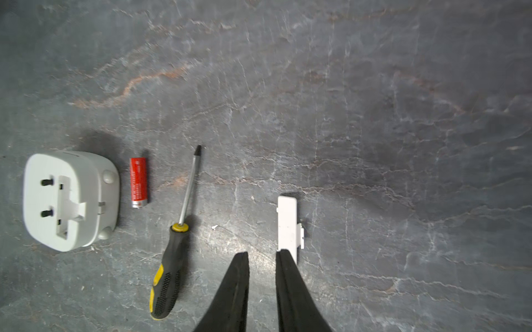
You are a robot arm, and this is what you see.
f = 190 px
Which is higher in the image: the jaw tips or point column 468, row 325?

the jaw tips

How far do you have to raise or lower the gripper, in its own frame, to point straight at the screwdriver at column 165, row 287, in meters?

0.082 meters down

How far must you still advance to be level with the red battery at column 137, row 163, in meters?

0.103 meters

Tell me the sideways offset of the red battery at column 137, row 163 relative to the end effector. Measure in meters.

0.127 meters left

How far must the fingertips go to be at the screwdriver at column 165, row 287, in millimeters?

127 millimeters

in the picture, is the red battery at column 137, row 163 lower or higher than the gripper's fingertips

higher

